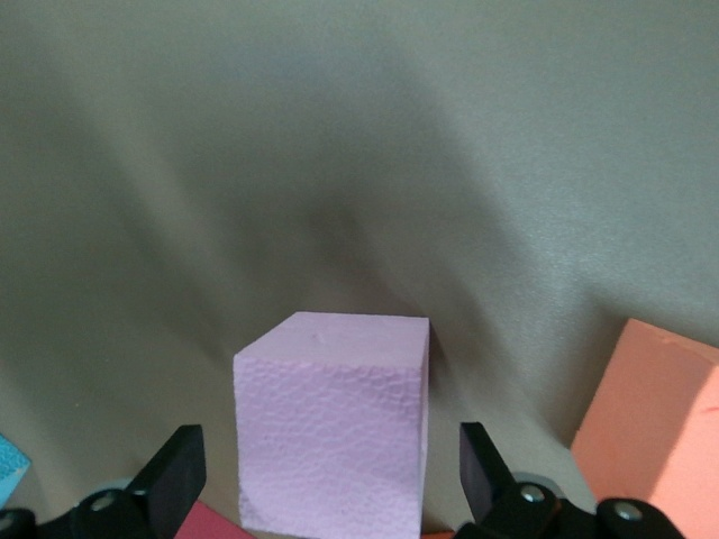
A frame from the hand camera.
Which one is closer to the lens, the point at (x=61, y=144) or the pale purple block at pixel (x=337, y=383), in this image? Looks like the pale purple block at pixel (x=337, y=383).
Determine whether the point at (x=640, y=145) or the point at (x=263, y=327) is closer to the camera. The point at (x=640, y=145) sits closer.
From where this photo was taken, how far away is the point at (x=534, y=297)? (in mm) About 173 millimetres.
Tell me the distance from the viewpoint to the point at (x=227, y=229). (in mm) It's 197 millimetres away.
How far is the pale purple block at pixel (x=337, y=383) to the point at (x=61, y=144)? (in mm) About 191 millimetres.
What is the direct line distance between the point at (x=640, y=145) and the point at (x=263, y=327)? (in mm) That's roughly 170 millimetres.
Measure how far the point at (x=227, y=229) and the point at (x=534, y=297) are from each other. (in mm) I'd say 135 millimetres.
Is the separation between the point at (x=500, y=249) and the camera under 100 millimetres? No
